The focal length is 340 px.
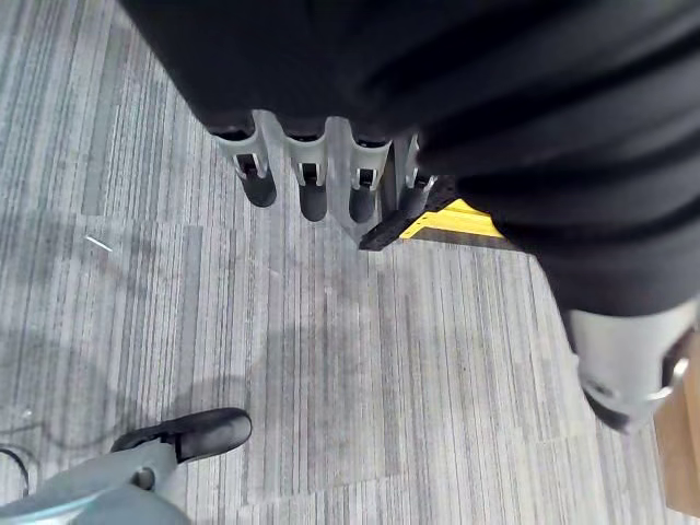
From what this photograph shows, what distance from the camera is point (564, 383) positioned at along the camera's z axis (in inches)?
33.53

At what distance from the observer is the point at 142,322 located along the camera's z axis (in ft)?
1.875

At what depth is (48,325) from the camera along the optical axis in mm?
529

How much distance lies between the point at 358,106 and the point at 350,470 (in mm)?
692

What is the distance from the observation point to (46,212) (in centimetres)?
54.9

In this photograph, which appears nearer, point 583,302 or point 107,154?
point 583,302

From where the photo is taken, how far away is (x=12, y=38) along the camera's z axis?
0.568 meters

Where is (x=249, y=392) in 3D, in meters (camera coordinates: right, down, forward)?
(-0.188, 0.194, 0.599)

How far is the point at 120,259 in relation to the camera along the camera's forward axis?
573 mm

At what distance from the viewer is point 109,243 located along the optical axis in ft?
1.874

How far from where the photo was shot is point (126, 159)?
0.598 m

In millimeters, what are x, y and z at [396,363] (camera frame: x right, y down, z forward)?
(82, 171, 705)

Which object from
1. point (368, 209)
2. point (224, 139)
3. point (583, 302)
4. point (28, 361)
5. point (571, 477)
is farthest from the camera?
point (571, 477)

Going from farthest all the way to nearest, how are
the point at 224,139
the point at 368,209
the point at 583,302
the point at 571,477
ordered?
the point at 571,477
the point at 368,209
the point at 224,139
the point at 583,302

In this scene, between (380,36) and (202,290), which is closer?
(380,36)

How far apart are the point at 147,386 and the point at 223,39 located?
62.8cm

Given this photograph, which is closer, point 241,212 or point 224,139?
point 224,139

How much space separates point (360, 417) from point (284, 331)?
22.3 cm

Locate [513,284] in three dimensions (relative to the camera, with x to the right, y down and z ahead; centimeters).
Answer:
(38.6, 0.8, 84.1)

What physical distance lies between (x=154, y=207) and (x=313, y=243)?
0.285 metres

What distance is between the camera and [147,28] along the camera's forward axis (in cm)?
6.6

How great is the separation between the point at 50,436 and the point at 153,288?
258mm

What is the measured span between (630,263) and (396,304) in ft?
2.172
